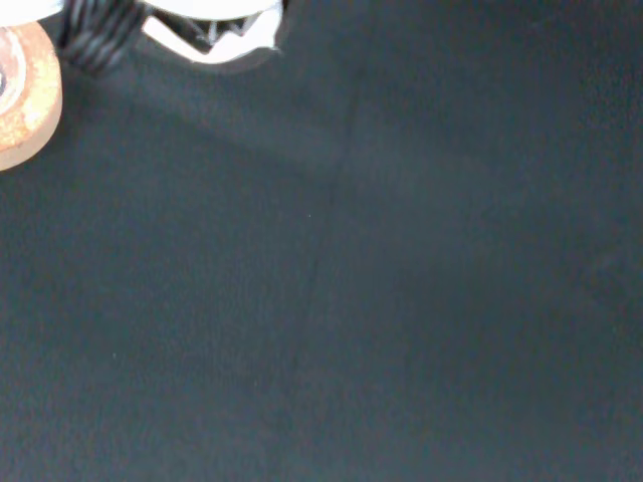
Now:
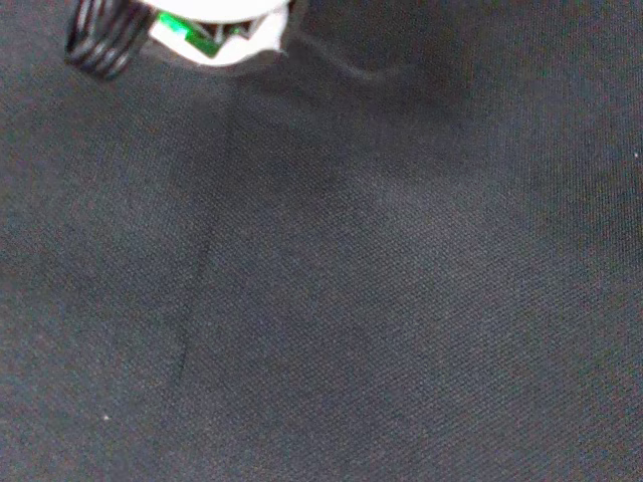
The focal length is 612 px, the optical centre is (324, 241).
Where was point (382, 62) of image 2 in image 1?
[404, 102]
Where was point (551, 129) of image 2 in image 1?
[456, 140]
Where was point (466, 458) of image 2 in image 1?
[412, 244]
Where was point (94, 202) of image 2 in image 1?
[306, 139]
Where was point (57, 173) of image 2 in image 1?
[294, 125]
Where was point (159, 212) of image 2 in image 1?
[326, 146]
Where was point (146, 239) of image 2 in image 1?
[322, 155]
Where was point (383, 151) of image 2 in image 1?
[400, 137]
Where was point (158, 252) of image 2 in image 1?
[325, 161]
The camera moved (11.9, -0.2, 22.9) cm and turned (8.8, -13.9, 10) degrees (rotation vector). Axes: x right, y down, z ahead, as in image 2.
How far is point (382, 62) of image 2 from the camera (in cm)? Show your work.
Same point in image 1: (404, 102)
Lens distortion: small
Without the rotation = (404, 102) rotated by (-8.8, 13.9, -10) degrees = (540, 168)
Shift in x = 540 - 382 = 158 px
Pixels from centre = 540 - 324 = 216 px
Depth = (focal length × move right - pixels from centre × move ahead) / shift = (612 × 11.9 - 216 × 22.9) / 158 = (7282.8 - 4946.4) / 158 = 2336.4 / 158 = 14.8 cm
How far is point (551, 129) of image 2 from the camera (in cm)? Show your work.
Same point in image 1: (456, 140)
Lens distortion: small
Without the rotation = (456, 140) rotated by (-8.8, 13.9, -10) degrees = (606, 194)
Shift in y = 194 - 129 = 65 px
Pixels from centre = 194 - 241 = -47 px
Depth = (focal length × move down - pixels from centre × move ahead) / shift = (612 × (-0.2) - (-47) × 22.9) / 65 = (-122.4 - (-1076.3)) / 65 = 953.9 / 65 = 14.7 cm
